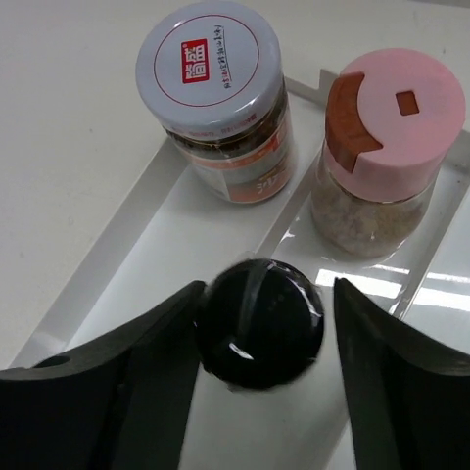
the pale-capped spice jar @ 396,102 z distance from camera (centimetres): 12.6
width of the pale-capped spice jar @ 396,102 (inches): 1.7
